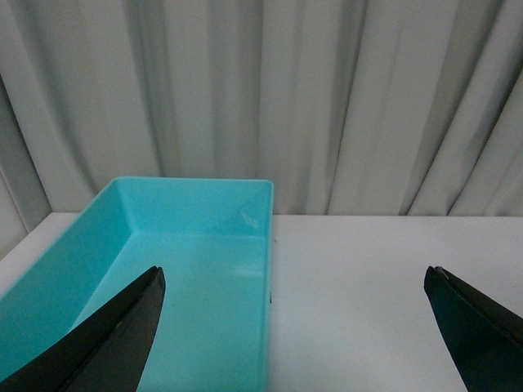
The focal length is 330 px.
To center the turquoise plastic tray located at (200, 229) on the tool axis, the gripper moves 4 inches left and 9 inches down.
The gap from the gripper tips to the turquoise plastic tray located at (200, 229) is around 17 inches.
